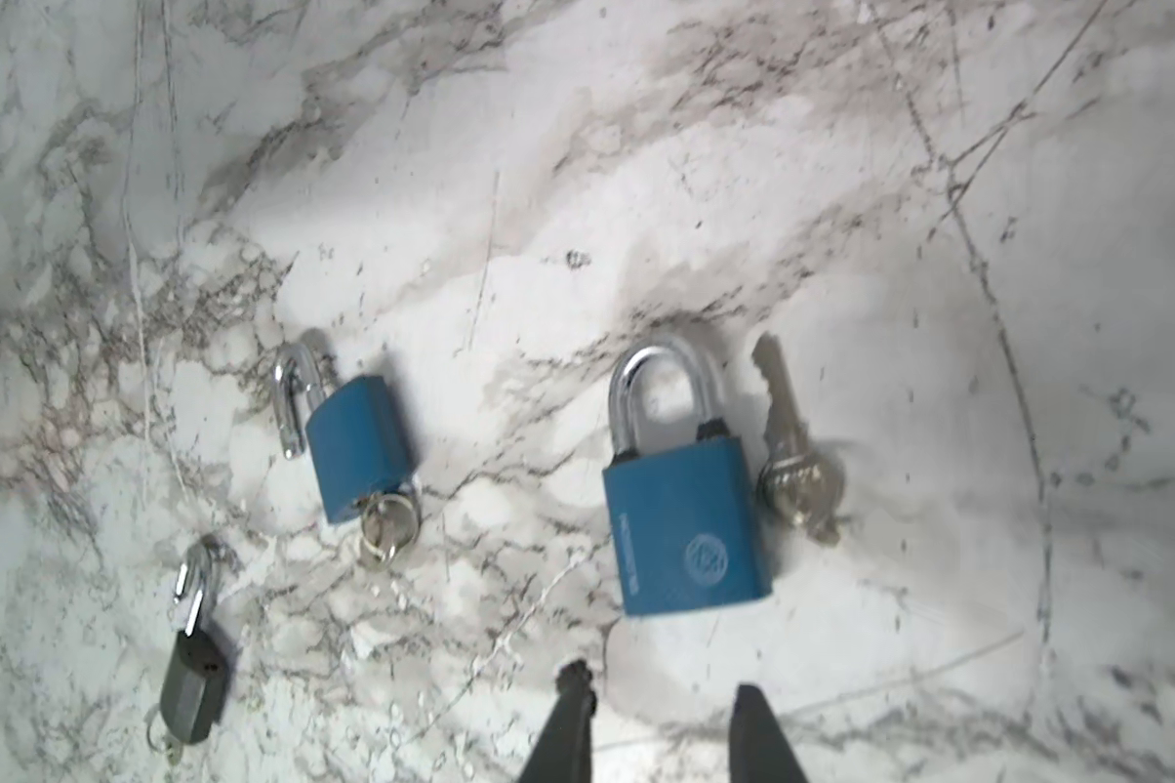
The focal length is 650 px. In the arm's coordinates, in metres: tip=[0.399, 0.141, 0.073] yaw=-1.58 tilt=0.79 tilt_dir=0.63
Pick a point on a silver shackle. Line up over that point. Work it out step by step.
Silver shackle: pixel (671, 348)
Where the gripper would land: (803, 624)
Error right in the picture ≈ -0.030 m
Error up in the picture ≈ 0.061 m
Picture right, in the arm's axes = (cos(yaw), sin(yaw)) = (cos(-1.58), sin(-1.58)) = (-0.009, -1.000)
Picture up, in the arm's axes = (-sin(yaw), cos(yaw)) = (1.000, -0.009)
Move = error right × picture right + error up × picture up = -0.030 × (-0.009, -1.000) + 0.061 × (1.000, -0.009) = (0.061, 0.029) m
Target = tip + move = (0.399, 0.141) + (0.061, 0.029) = (0.460, 0.170) m
Length of the move = √(0.061² + 0.029²) = 0.068 m
Lined up before the move (within 0.02 m)? 0.068 ≥ 0.02, so no
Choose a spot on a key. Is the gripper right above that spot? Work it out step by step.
Key: pixel (802, 482)
Where the gripper would land: (803, 624)
Error right in the picture ≈ 0.002 m
Error up in the picture ≈ 0.029 m
Picture right, in the arm's axes = (cos(yaw), sin(yaw)) = (cos(-1.58), sin(-1.58)) = (-0.009, -1.000)
Picture up, in the arm's axes = (-sin(yaw), cos(yaw)) = (1.000, -0.009)
Move = error right × picture right + error up × picture up = 0.002 × (-0.009, -1.000) + 0.029 × (1.000, -0.009) = (0.029, -0.002) m
Target = tip + move = (0.399, 0.141) + (0.029, -0.002) = (0.428, 0.139) m
Length of the move = √(0.029² + (-0.002)²) = 0.029 m
Lined up (within 0.02 m)? 0.029 ≥ 0.02, so no
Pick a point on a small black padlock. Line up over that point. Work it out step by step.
Small black padlock: pixel (197, 665)
Where the gripper would land: (803, 624)
Error right in the picture ≈ -0.241 m
Error up in the picture ≈ -0.040 m
Picture right, in the arm's axes = (cos(yaw), sin(yaw)) = (cos(-1.58), sin(-1.58)) = (-0.009, -1.000)
Picture up, in the arm's axes = (-sin(yaw), cos(yaw)) = (1.000, -0.009)
Move = error right × picture right + error up × picture up = -0.241 × (-0.009, -1.000) + (-0.040) × (1.000, -0.009) = (-0.038, 0.241) m
Target = tip + move = (0.399, 0.141) + (-0.038, 0.241) = (0.361, 0.382) m
Length of the move = √((-0.038)² + 0.241²) = 0.244 m
Lined up before the move (within 0.02 m)? 0.244 ≥ 0.02, so no
